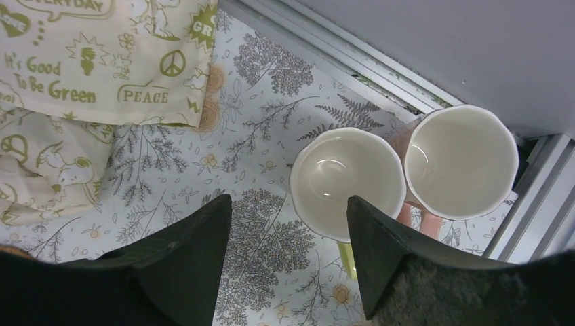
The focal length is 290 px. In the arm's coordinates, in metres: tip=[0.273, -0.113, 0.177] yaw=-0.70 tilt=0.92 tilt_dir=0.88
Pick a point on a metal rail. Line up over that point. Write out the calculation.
Metal rail: at (542, 197)
Where the gripper would land: (290, 195)
Gap right in the picture ≈ 0.274 m
Gap up in the picture ≈ -0.010 m
Picture right, in the arm's axes = (cos(yaw), sin(yaw)) = (cos(-0.70), sin(-0.70)) = (0.765, -0.644)
Picture up, in the arm's axes = (-sin(yaw), cos(yaw)) = (0.644, 0.765)
Move = gap right * picture right + gap up * picture up = 0.274 * (0.765, -0.644) + (-0.010) * (0.644, 0.765) = (0.203, -0.184) m
New position = tip + move = (0.273, -0.113) + (0.203, -0.184) = (0.476, -0.297) m
Length of the move = sqrt(0.203^2 + (-0.184)^2) = 0.274 m
Lined up before moving (within 0.02 m)? 0.274 >= 0.02, so no
